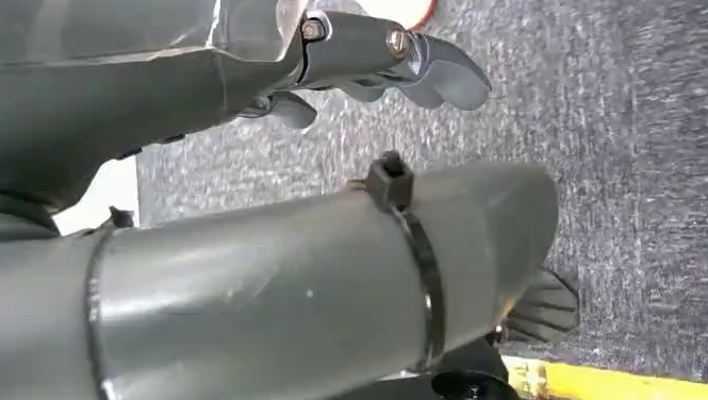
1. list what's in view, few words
dark robot hand, grey tube-like part with black zip ties, grey carpet, something yellow
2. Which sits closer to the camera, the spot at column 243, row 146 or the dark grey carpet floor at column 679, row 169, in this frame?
The dark grey carpet floor at column 679, row 169 is nearer.
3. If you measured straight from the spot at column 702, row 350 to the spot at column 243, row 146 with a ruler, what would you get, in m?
I get 0.796 metres.
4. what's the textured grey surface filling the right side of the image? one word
carpet
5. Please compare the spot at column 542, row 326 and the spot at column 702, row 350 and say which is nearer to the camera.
Looks like the spot at column 702, row 350.
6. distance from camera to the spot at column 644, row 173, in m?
I'd say 0.522 metres.
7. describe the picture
A wrist camera view of a dark robot hand and a grey rounded part strapped with black zip ties, above a grey carpet with a yellow object at the lower right.
